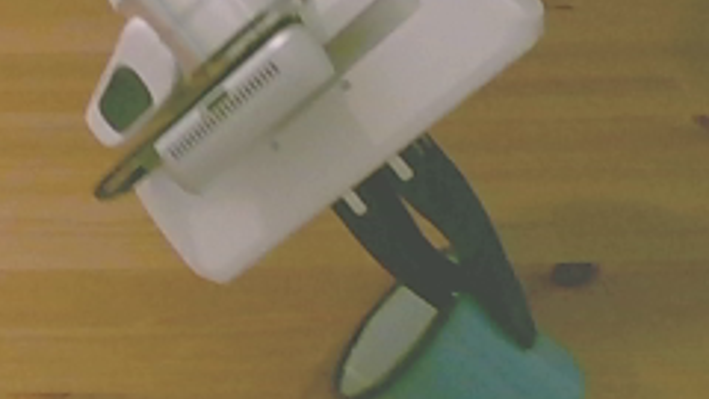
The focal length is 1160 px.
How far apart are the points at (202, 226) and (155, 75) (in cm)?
7.9
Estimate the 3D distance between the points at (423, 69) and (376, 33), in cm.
2.4
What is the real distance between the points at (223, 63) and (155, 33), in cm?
3.1
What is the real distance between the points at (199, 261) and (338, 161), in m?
0.089
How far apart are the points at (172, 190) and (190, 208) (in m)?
0.011
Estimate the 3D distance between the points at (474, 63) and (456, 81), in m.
0.011
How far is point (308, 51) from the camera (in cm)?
48.3
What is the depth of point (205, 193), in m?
0.522
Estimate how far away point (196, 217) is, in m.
0.528
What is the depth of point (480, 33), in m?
0.446
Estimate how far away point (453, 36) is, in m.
0.451
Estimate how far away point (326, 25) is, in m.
0.474
